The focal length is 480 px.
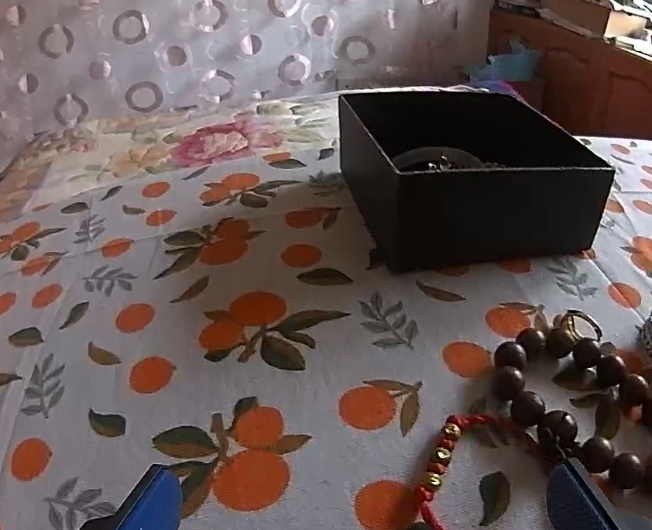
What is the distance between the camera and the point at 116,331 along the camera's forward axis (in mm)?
218

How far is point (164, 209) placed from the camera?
1.015ft

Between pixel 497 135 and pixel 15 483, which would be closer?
pixel 15 483

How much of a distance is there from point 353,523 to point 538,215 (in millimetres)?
176

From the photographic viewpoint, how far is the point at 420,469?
0.503 feet

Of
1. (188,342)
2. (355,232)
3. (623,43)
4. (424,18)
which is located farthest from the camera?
(424,18)

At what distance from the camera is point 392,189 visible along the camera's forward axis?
0.707 ft

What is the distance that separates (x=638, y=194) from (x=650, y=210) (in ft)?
0.07

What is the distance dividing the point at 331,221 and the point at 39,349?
180 millimetres

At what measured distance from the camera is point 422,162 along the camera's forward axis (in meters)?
0.32

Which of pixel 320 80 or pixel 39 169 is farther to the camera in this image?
pixel 320 80

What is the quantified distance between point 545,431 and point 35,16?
7.195 ft

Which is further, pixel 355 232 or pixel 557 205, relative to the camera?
pixel 355 232

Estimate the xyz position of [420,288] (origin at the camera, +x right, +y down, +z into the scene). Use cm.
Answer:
(4.6, 1.1, 23.2)

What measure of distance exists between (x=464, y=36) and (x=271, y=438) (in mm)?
2292

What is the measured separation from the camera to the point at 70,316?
0.23 metres

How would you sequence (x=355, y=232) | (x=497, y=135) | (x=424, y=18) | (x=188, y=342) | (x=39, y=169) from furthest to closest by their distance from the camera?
1. (x=424, y=18)
2. (x=39, y=169)
3. (x=497, y=135)
4. (x=355, y=232)
5. (x=188, y=342)

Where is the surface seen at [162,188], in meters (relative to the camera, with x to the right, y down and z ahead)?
(-0.120, -0.058, 0.333)

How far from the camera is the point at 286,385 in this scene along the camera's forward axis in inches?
7.37

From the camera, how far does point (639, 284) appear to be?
23.1 centimetres

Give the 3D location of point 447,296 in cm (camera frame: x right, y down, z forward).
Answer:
(5.9, 1.5, 22.7)

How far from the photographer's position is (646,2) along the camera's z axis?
1364mm

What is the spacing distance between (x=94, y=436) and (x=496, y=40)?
7.742 ft
